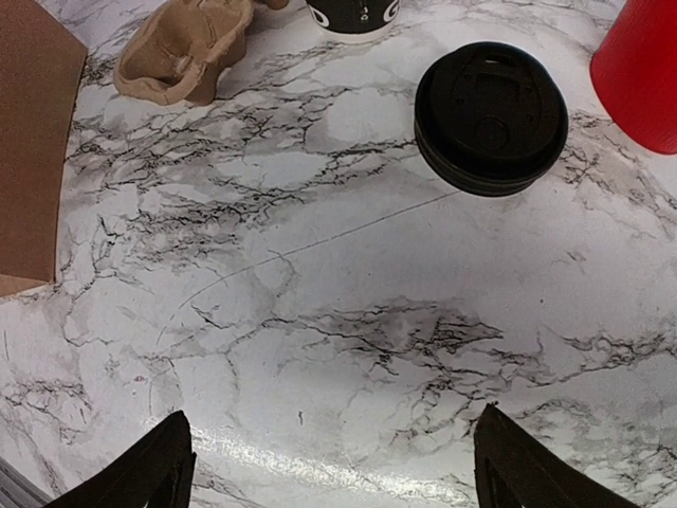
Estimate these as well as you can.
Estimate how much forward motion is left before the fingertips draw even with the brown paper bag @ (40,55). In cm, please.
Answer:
22.2 centimeters.
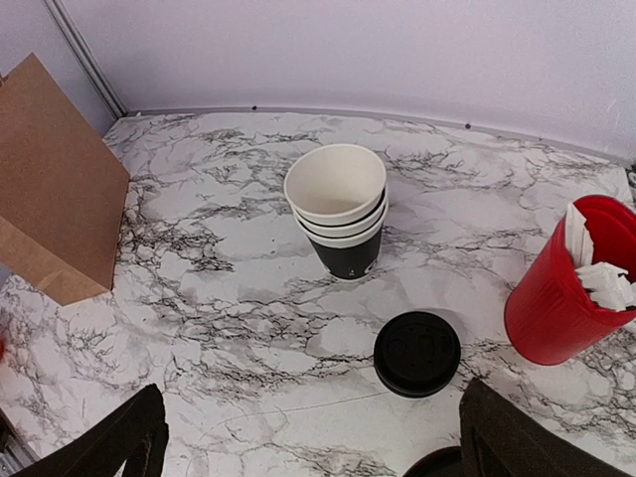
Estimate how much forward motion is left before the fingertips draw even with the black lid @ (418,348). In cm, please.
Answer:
16.7 centimeters.
